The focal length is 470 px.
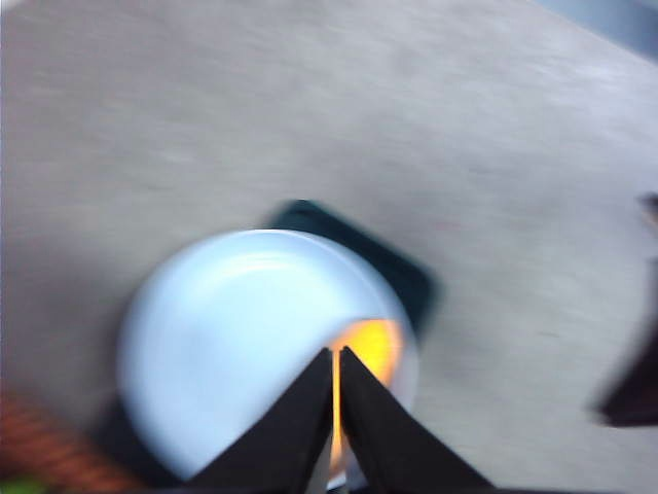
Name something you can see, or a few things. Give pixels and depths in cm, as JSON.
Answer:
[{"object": "corn", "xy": [372, 345], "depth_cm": 35.4}, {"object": "plate", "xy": [238, 329], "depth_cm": 37.5}]

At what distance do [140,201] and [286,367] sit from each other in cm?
20.1

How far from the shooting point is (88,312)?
36.3 cm

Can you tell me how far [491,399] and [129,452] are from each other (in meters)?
0.277

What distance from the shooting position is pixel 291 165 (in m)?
0.472

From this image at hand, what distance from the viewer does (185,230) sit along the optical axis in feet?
1.363

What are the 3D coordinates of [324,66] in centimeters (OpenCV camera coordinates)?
(-1.5, -21.5, 55.4)

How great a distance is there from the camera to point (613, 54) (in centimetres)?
68.1

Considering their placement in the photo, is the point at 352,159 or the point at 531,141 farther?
the point at 531,141

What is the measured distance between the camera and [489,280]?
1.459 feet

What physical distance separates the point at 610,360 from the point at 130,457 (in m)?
0.403

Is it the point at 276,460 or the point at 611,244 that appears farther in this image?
the point at 611,244

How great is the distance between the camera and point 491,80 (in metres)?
0.597

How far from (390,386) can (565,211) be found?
11.46 inches

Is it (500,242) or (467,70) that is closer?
(500,242)

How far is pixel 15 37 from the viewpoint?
0.492 m

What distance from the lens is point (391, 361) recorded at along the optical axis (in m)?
0.367

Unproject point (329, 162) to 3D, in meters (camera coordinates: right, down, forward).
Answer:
(-0.008, -0.089, 0.482)
